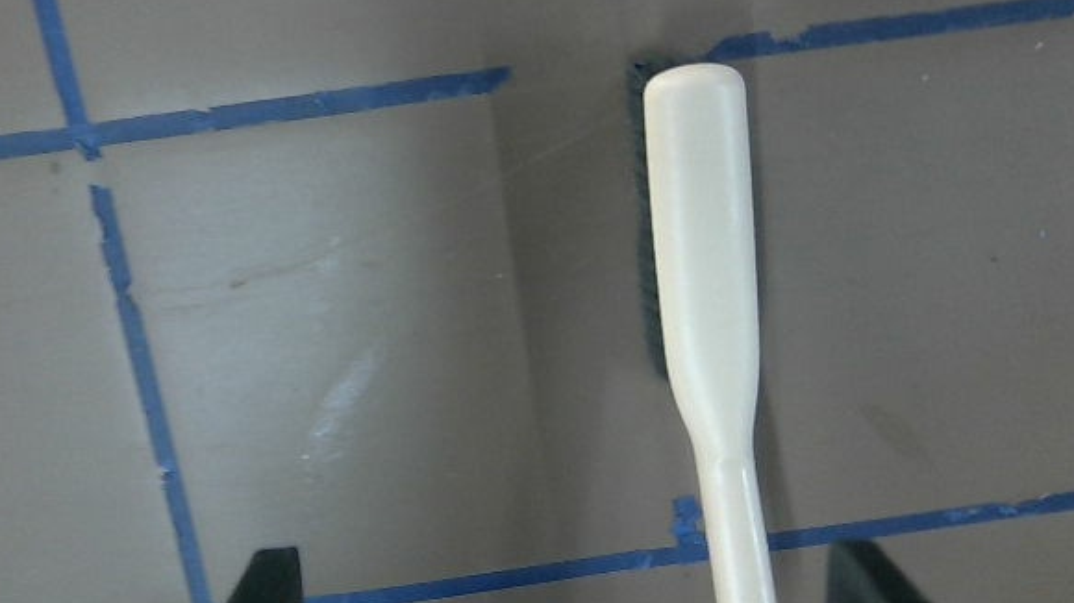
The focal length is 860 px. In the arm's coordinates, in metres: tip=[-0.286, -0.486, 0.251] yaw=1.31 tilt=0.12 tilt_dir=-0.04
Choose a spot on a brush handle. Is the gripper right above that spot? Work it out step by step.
Brush handle: at (695, 106)
Where the gripper would land: (503, 260)
Gap right in the image ≈ 0.077 m
Gap up in the image ≈ 0.074 m
Image right, in the arm's axes = (cos(yaw), sin(yaw)) = (cos(1.31), sin(1.31)) = (0.258, 0.966)
Image up, in the arm's axes = (-sin(yaw), cos(yaw)) = (-0.966, 0.258)
Move = gap right · image right + gap up · image up = 0.077 · (0.258, 0.966) + 0.074 · (-0.966, 0.258) = (-0.052, 0.093) m
Target = tip + move = (-0.286, -0.486) + (-0.052, 0.093) = (-0.338, -0.393) m
Length of the move = √((-0.052)² + 0.093²) = 0.107 m
Lined up (within 0.02 m)? 0.107 ≥ 0.02, so no
